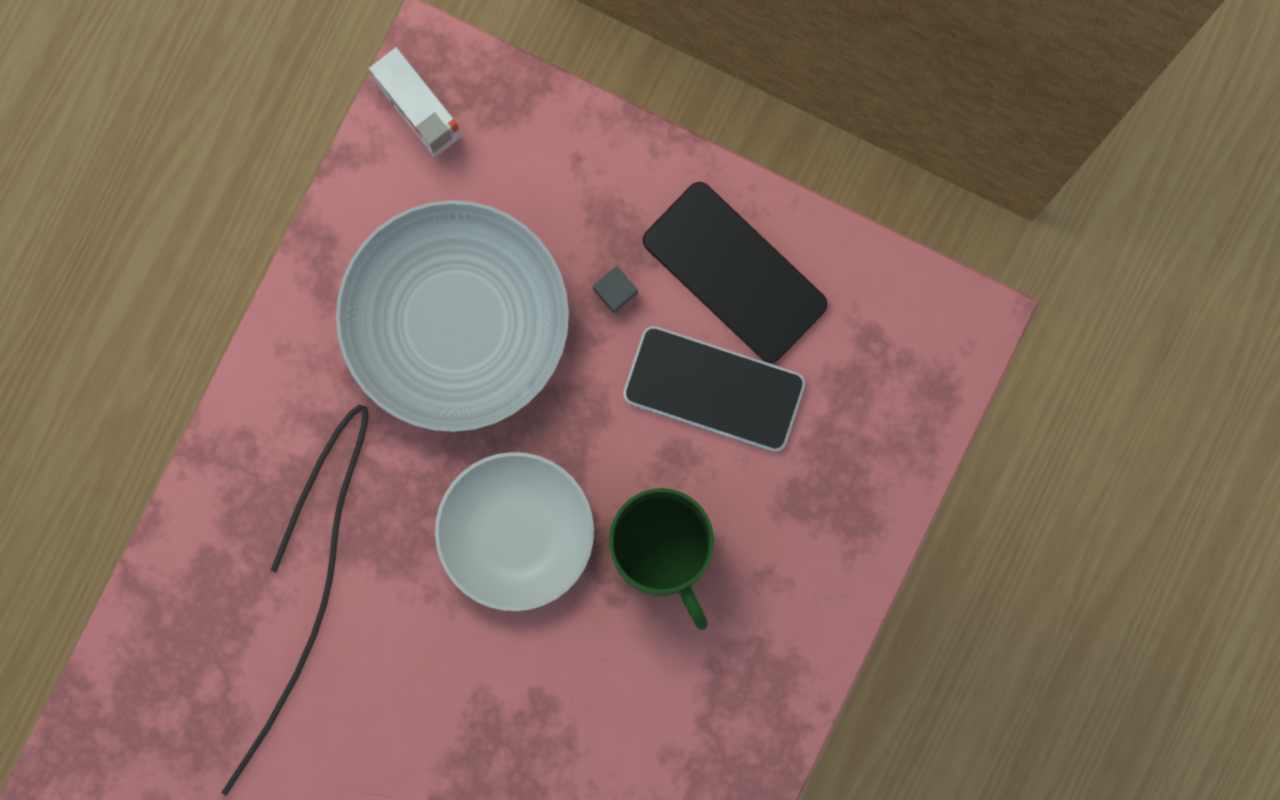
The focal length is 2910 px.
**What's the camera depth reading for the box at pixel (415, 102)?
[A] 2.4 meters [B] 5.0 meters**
[A]

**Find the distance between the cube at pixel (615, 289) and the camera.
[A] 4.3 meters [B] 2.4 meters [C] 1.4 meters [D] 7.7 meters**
[B]

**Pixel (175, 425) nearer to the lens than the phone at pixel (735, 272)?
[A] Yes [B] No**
[B]

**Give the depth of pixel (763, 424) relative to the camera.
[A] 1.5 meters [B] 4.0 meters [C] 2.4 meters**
[C]

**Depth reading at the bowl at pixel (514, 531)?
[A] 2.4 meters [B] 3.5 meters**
[A]

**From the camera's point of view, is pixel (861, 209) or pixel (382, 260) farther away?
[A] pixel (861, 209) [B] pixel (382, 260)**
[A]

